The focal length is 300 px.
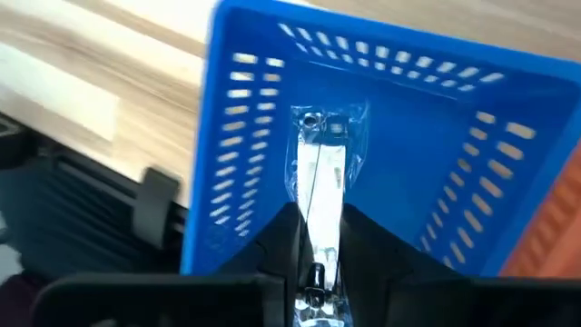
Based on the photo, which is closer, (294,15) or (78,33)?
(294,15)

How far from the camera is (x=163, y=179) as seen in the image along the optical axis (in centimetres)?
19.3

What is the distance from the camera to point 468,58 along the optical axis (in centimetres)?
7.9

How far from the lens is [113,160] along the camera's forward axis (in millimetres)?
207

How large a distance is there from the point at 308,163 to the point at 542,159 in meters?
0.071

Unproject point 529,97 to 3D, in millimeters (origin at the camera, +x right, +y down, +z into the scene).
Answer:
(78, -22, 96)

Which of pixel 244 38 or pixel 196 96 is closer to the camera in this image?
pixel 244 38

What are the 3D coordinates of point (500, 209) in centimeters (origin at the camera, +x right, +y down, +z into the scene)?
(7.4, 1.6, 10.3)

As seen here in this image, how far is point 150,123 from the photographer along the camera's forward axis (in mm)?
189

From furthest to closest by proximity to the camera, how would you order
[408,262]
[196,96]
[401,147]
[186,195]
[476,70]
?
[186,195] → [196,96] → [401,147] → [476,70] → [408,262]

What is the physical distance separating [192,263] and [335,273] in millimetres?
69

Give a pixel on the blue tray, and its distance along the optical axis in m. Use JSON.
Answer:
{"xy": [436, 136], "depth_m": 0.138}

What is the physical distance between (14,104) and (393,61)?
27.1 cm

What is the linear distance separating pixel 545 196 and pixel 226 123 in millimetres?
111

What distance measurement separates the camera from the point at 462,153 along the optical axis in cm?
13.7

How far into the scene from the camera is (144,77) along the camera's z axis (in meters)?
0.180

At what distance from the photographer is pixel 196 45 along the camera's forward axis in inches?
6.45

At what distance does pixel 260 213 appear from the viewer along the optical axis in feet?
0.581
